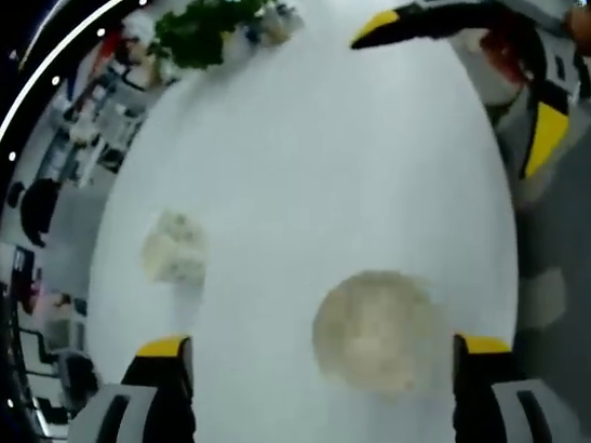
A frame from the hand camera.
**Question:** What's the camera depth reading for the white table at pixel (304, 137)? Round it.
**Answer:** It's 33 centimetres away.

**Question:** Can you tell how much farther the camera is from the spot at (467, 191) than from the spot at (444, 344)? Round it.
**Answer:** The spot at (467, 191) is farther by 4 centimetres.

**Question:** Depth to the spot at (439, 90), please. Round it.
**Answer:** That's 26 centimetres.

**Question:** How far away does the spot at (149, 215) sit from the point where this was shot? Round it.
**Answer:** 47 centimetres or so.

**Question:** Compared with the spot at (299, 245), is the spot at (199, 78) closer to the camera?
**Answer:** no

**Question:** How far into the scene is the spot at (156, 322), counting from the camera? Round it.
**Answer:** It's about 35 centimetres away.

